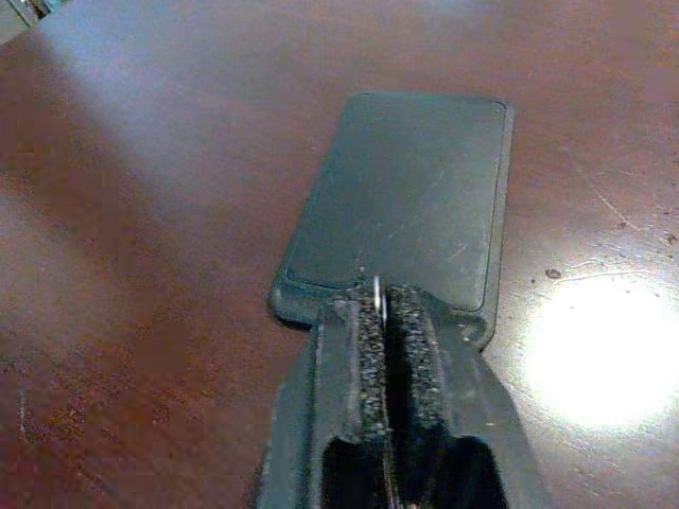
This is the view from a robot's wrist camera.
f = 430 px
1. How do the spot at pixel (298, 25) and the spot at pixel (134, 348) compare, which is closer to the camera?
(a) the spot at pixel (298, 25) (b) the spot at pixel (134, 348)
b
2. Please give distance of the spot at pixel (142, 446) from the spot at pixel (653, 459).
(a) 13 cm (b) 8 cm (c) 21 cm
a
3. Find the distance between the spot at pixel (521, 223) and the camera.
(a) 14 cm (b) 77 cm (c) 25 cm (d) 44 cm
a
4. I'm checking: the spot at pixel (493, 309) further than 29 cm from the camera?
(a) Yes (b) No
b
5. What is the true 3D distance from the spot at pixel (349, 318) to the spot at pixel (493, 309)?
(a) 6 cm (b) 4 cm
a
